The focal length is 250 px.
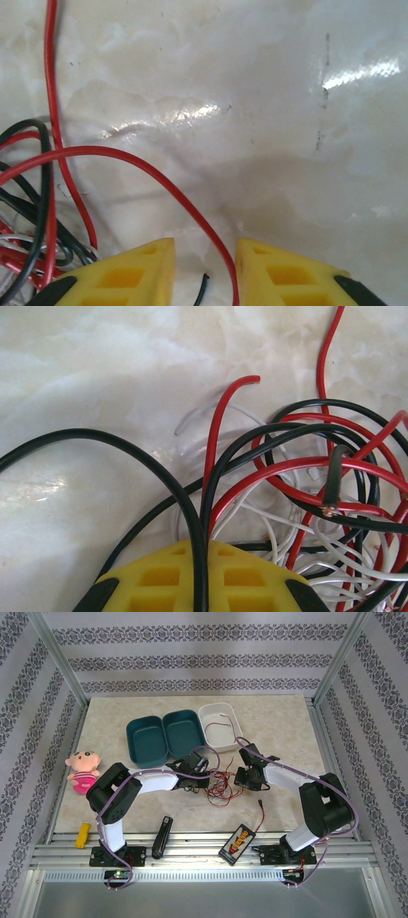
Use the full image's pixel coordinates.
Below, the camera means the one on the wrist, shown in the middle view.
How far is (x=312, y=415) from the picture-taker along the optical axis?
0.389ft

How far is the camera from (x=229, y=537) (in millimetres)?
109

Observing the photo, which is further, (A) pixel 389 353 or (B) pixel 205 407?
(A) pixel 389 353

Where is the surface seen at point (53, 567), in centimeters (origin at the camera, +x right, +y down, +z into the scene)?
(-5.0, 3.7, 8.5)

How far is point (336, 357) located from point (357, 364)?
0.052 feet

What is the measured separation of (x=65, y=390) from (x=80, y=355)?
14mm

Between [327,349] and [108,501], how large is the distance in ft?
0.415

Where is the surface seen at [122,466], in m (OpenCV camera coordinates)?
(-0.029, 0.002, 0.094)

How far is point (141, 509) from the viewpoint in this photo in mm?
96

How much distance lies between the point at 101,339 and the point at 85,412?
0.027 m

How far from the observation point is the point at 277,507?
0.386ft

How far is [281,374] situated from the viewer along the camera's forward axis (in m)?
0.119

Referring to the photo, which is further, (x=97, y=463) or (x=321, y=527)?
(x=321, y=527)

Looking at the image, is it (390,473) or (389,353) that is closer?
(390,473)

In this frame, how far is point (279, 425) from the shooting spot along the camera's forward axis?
9.7 centimetres

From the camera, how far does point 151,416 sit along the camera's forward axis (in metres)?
0.097

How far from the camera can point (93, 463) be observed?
0.090 m

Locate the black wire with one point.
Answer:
(127, 448)
